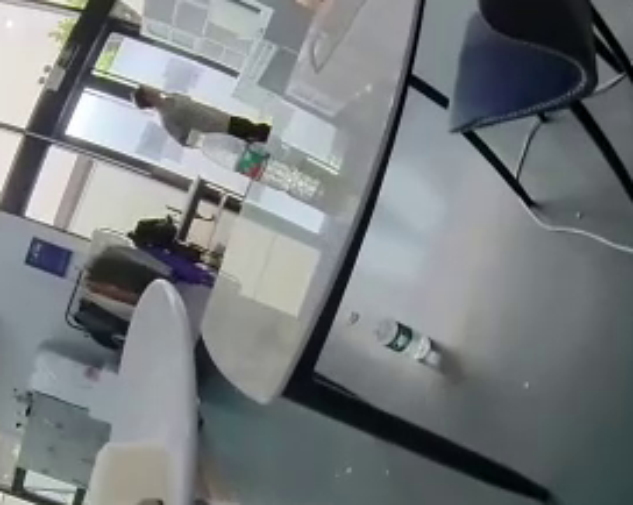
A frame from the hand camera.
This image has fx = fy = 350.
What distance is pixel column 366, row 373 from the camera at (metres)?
~1.35 metres.
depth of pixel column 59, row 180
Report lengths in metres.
~3.09 metres.
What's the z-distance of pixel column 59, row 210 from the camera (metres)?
~3.06 metres.
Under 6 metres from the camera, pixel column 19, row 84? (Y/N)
Y.
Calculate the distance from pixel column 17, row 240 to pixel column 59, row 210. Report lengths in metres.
~0.57 metres.
